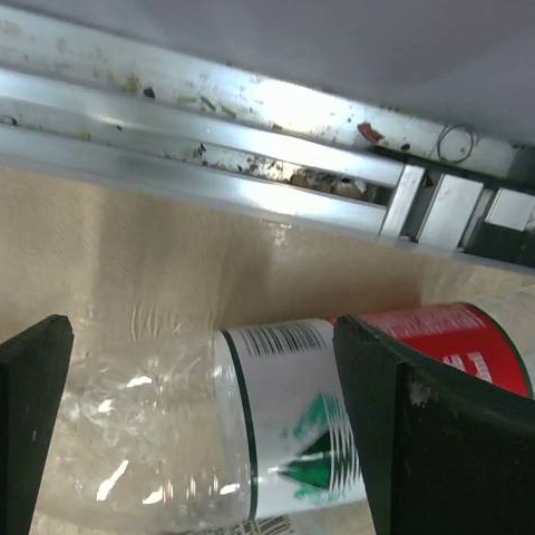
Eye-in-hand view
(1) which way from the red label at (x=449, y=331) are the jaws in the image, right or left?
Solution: Left
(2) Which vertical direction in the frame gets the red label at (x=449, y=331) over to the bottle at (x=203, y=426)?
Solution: Down
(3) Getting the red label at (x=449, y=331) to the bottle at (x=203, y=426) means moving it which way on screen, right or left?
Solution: Left
